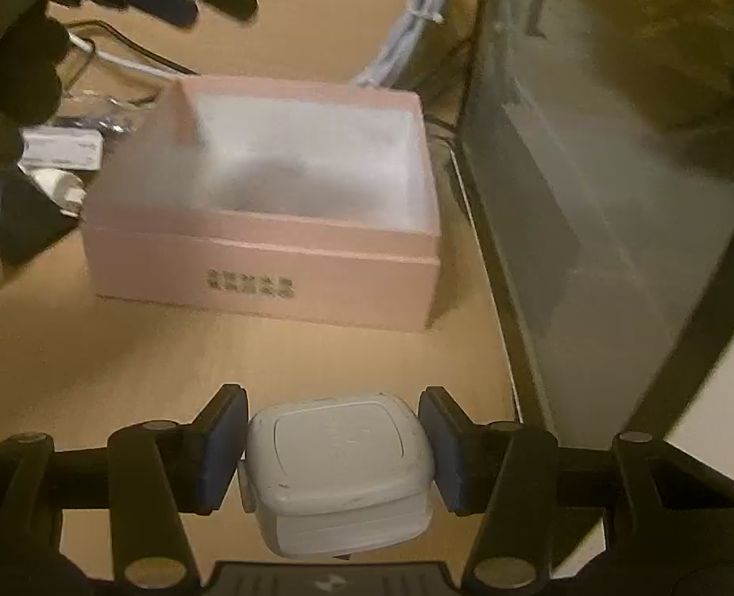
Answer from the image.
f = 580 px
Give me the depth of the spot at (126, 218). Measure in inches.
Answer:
12.0 inches
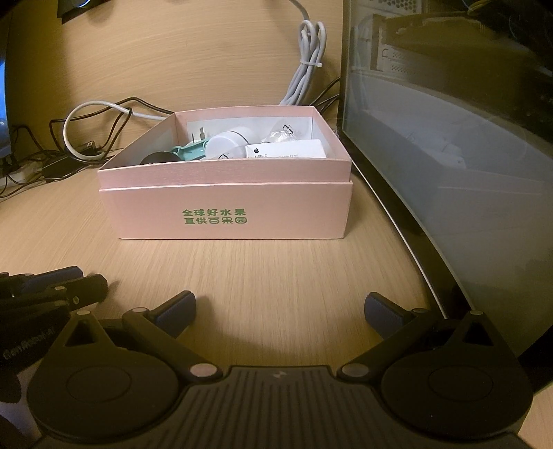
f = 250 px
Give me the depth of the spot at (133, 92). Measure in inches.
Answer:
13.5 inches
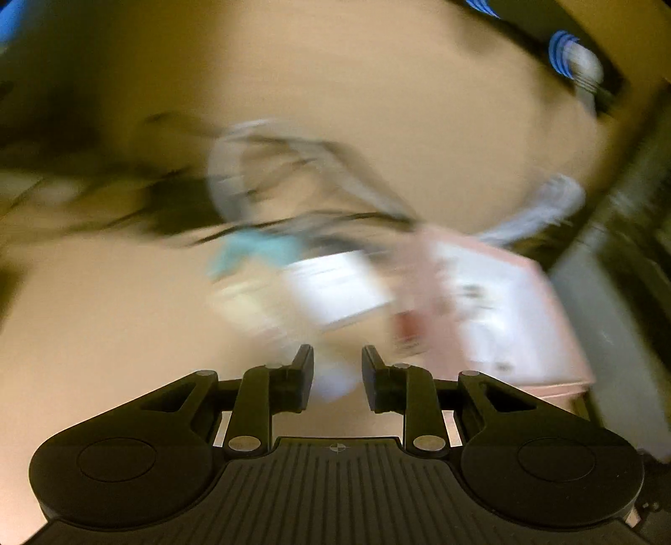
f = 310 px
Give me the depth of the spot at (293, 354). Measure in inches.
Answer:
9.7 inches
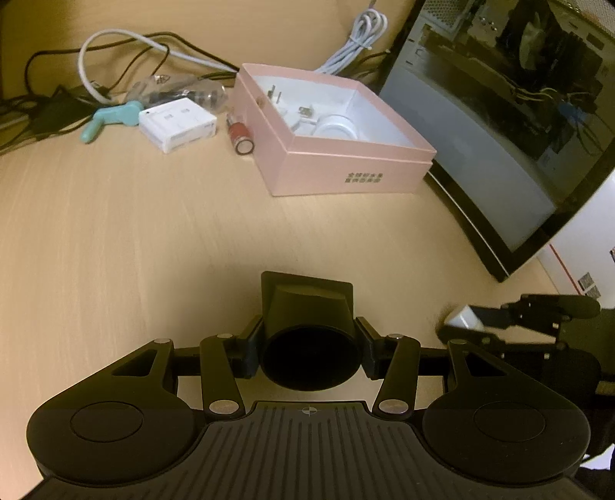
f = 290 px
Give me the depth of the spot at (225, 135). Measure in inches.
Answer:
12.2 inches
